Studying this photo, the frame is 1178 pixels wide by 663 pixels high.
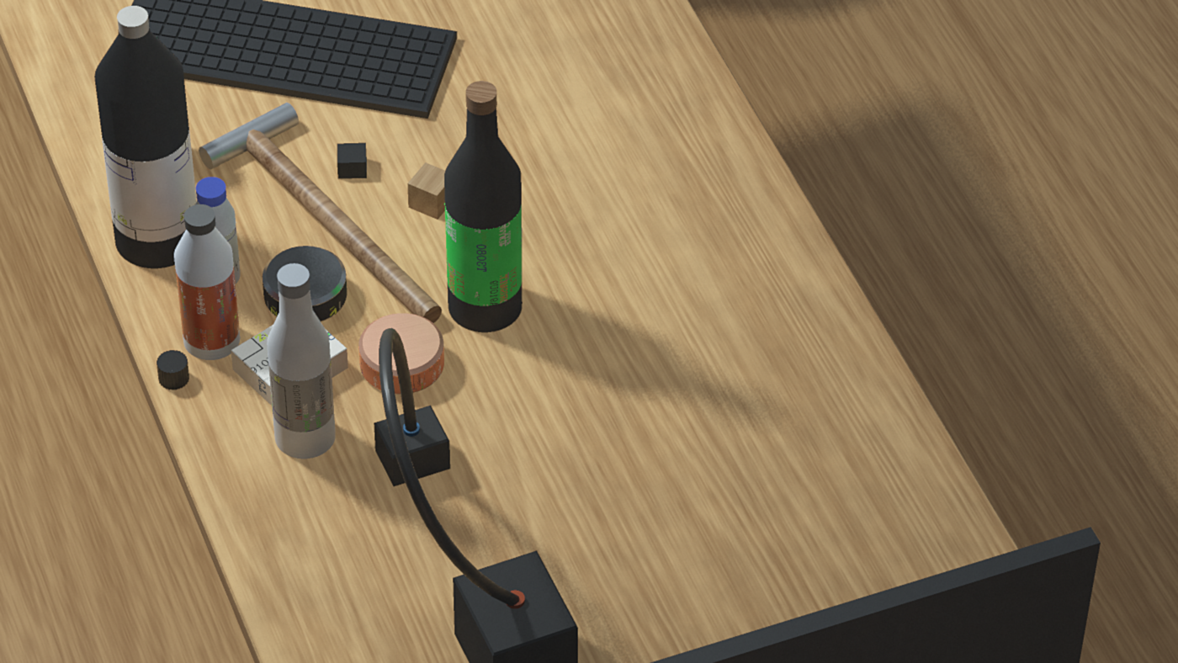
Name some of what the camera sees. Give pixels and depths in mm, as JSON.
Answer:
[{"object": "hammer", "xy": [316, 202], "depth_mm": 3803}, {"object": "bottle", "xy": [483, 221], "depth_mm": 3596}]

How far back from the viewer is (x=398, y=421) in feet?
10.509

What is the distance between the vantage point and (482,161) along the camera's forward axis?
3.559 m

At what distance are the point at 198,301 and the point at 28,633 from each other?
90.4 centimetres

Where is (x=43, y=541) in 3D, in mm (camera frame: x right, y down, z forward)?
(-667, 257, 4482)

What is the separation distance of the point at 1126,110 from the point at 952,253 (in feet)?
1.224

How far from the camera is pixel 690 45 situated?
4.004 m

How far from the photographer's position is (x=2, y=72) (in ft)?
16.539

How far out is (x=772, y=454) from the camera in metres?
3.608

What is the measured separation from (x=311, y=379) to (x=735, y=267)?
50.5 centimetres

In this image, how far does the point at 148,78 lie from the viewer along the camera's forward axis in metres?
3.593

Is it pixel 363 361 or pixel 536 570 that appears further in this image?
pixel 363 361

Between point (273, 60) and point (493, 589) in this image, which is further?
point (273, 60)

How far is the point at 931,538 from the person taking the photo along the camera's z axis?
3538 mm

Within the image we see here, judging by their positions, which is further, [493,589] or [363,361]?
[363,361]

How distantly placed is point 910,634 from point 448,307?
659mm

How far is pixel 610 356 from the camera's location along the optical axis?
369.4 cm

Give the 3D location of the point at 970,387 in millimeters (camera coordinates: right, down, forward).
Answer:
(485, 71, 4665)
